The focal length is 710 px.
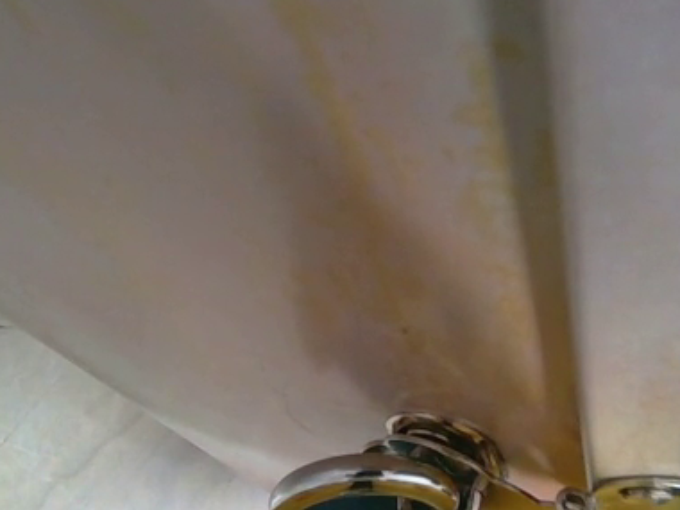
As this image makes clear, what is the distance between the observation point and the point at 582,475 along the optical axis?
0.08m

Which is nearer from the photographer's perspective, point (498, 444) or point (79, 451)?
point (498, 444)

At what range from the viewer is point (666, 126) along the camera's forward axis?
44 millimetres

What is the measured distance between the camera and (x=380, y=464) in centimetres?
7.4

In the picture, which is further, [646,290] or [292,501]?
[292,501]

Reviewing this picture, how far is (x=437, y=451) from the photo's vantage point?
0.250ft

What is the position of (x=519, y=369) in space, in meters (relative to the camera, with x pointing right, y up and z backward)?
(0.018, -0.011, -0.069)

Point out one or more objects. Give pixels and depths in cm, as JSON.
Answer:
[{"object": "shackle", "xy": [330, 480], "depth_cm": 7.5}]

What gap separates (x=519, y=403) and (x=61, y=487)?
0.349ft

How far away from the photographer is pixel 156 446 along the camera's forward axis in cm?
16.3

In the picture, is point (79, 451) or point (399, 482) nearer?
point (399, 482)

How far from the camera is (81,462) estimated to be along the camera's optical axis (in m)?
0.14

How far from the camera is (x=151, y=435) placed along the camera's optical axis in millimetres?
161

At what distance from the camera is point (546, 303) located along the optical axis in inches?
2.35

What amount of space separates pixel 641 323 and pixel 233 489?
0.16 m

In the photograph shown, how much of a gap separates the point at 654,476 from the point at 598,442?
11mm

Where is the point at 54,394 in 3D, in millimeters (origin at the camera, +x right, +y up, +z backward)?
(-55, -27, -136)
